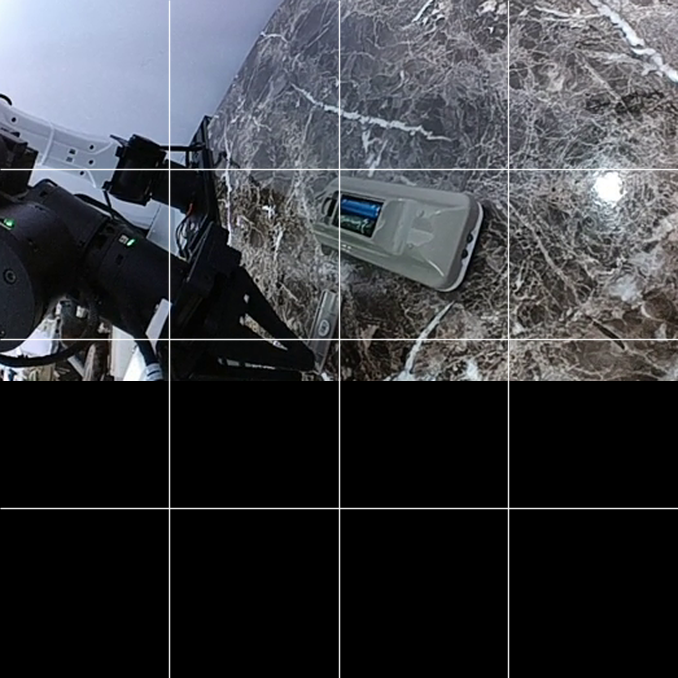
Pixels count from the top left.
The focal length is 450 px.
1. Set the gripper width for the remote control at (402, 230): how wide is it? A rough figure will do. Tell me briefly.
roughly 5 cm
